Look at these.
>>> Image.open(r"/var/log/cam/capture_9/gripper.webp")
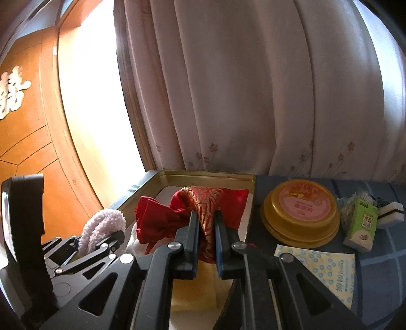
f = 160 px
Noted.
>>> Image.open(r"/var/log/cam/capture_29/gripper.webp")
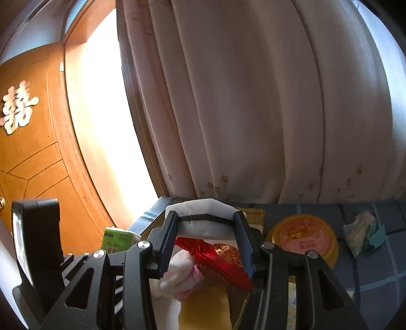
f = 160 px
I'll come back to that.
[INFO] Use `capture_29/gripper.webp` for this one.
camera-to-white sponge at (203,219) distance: 109 mm
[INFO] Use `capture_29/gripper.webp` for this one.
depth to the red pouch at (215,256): 152 mm
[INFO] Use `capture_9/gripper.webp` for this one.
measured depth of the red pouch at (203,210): 112 mm
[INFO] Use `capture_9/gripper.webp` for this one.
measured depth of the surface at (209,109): 260 mm
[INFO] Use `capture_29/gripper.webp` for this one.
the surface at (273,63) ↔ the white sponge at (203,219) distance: 247 mm
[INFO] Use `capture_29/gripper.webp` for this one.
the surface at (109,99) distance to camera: 731 mm
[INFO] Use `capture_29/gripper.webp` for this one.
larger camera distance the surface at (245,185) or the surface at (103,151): the surface at (103,151)
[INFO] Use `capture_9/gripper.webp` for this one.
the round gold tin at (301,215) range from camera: 156 mm
